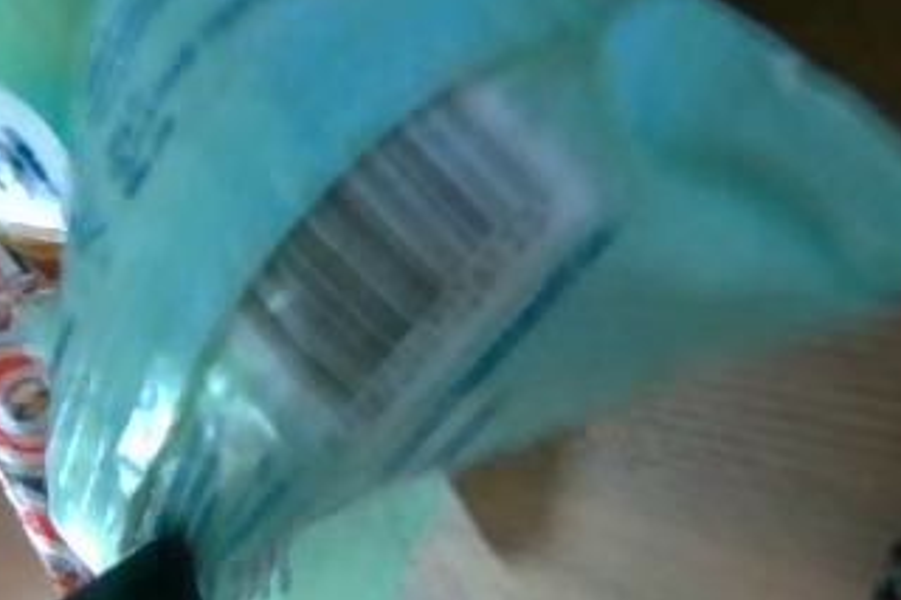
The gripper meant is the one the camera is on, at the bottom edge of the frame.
Prompt: Side offset from my fingertips to the green packet at pixel [474, 187]?
Response: left 3 mm

Prompt: Looking at this wrist-camera photo, should the end effector go up or down to be pointed right at the green packet at pixel [474, 187]?
Response: up

